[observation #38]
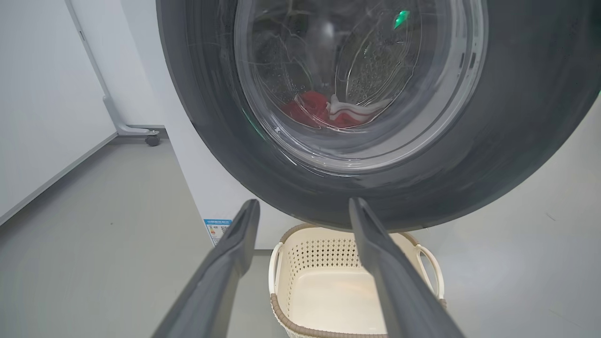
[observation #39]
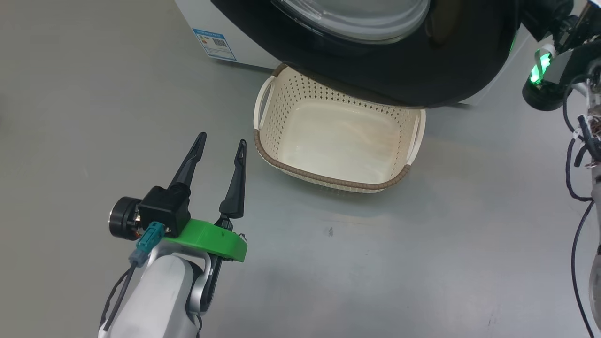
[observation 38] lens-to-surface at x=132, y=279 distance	433 millimetres
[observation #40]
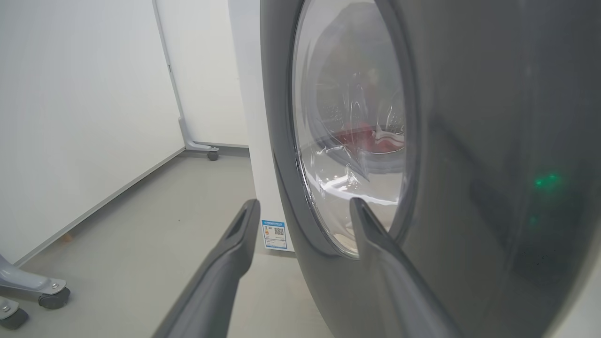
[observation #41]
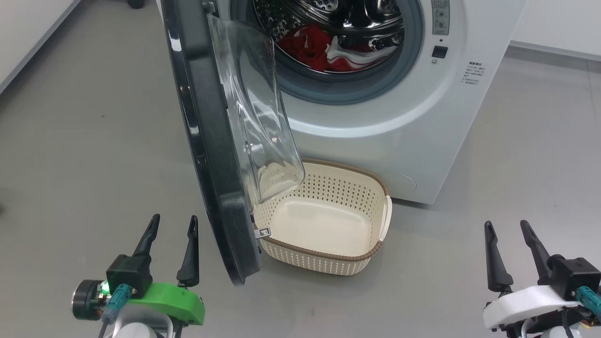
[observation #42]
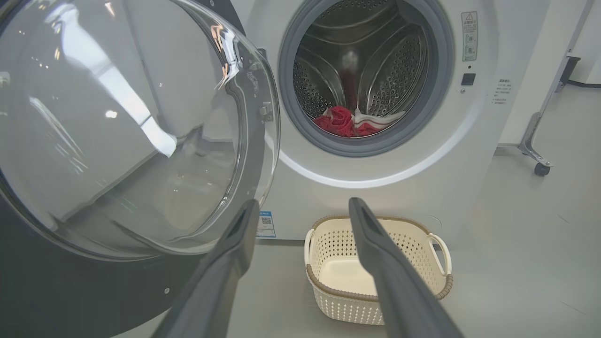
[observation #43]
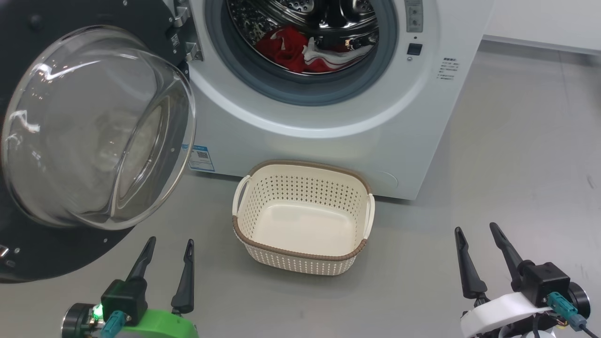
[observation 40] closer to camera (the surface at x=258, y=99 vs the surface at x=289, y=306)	The surface at x=258, y=99
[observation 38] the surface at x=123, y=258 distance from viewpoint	460 millimetres
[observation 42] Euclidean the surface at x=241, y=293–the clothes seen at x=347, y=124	449 millimetres
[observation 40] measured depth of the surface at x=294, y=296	532 millimetres
